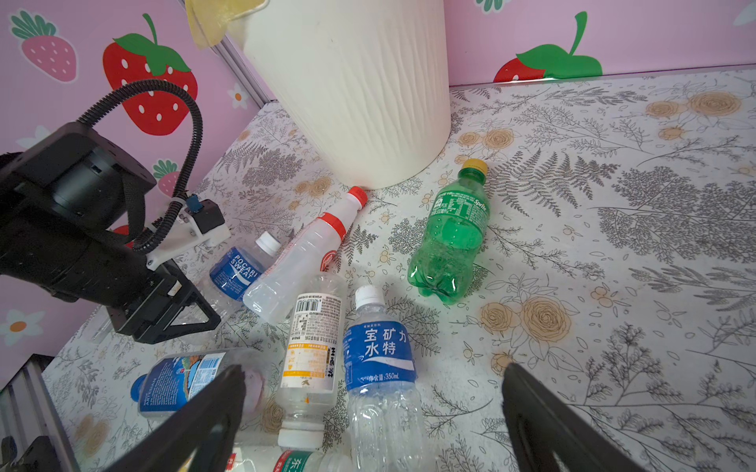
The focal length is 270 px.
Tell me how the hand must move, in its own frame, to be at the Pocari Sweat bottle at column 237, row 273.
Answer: Left 6.7 in / down 4.4 in / forward 8.6 in.
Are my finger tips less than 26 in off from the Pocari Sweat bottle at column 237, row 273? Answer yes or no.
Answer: Yes.
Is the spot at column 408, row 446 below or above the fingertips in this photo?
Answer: Below.
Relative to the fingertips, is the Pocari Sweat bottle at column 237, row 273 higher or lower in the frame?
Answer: Higher.
